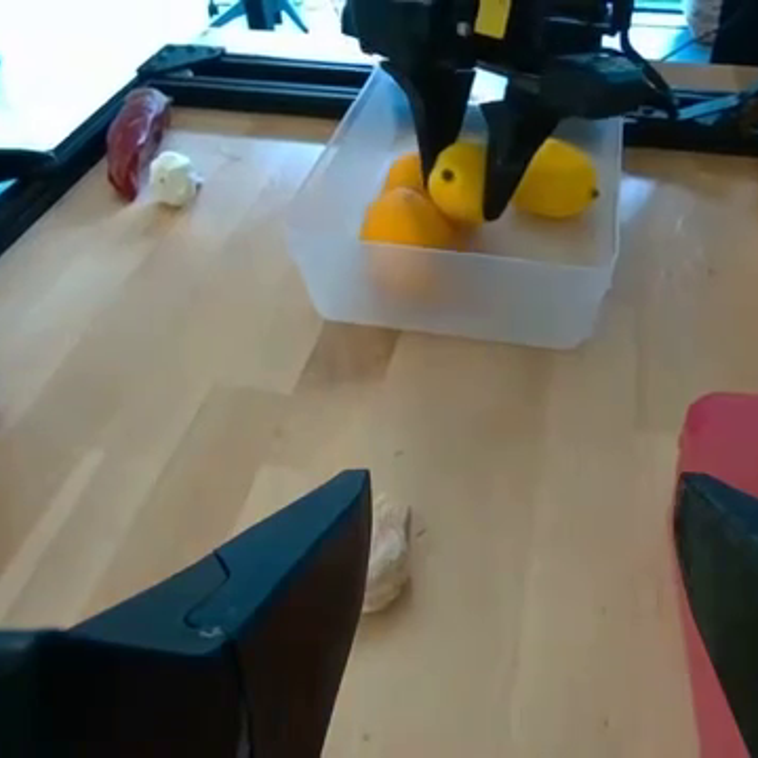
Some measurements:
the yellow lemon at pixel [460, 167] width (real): 3.3 cm.
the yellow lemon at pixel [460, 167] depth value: 39.5 cm.
